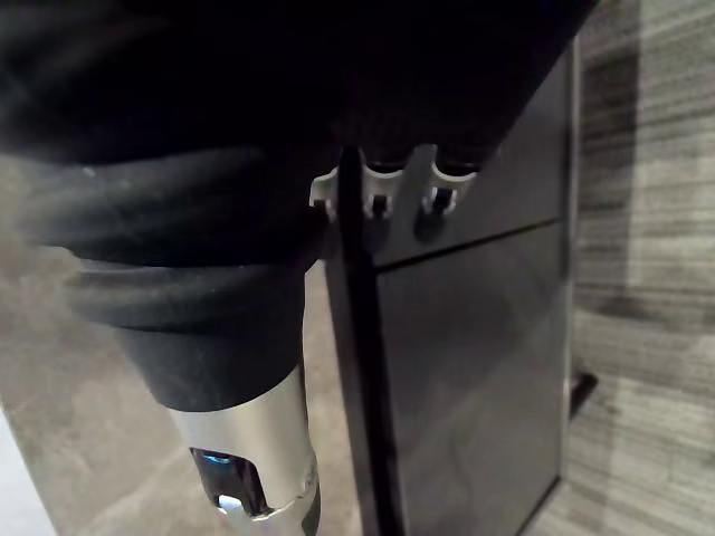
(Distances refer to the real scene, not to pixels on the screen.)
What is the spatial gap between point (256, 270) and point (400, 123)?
1.57 inches

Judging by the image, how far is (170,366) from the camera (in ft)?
0.208

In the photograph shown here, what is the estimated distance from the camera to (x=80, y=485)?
0.519 ft

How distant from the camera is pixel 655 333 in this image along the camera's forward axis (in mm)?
547

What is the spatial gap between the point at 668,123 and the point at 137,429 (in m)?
0.705

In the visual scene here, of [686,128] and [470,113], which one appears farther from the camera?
[686,128]

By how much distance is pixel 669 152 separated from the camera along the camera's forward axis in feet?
1.567

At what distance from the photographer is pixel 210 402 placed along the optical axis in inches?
2.66

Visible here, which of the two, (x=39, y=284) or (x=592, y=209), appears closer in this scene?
(x=39, y=284)

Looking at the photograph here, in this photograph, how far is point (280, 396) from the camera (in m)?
0.076

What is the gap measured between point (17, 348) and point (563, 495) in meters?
0.984

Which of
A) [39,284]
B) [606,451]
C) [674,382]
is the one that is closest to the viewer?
[39,284]

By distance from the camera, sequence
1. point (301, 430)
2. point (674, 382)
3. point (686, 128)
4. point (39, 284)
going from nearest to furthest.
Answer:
point (301, 430), point (39, 284), point (686, 128), point (674, 382)

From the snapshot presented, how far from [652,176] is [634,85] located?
0.453 ft

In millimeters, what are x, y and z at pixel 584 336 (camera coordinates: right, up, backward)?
(447, -105, -635)

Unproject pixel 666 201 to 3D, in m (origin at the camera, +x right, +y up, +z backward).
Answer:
(0.473, 0.118, -0.495)

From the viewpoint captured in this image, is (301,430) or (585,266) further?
(585,266)

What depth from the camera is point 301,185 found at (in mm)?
62

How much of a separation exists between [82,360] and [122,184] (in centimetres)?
15.1

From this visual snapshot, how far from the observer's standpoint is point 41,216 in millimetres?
50

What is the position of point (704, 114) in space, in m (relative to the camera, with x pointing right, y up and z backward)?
(0.480, 0.224, -0.439)

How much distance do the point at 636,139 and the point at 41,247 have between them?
0.700 metres

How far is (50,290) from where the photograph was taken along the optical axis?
145mm
